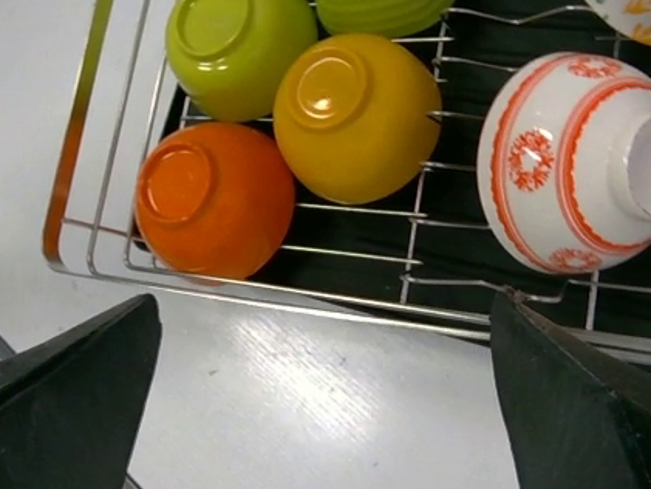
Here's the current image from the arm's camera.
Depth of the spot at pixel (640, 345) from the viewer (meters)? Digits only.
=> 0.333
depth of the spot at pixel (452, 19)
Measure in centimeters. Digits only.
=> 41.1
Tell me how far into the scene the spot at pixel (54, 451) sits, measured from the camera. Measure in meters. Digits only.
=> 0.101
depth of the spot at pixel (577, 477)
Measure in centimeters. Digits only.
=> 9.4
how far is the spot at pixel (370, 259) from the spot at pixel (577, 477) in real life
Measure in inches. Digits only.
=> 12.5
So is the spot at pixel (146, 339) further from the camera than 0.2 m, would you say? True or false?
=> false
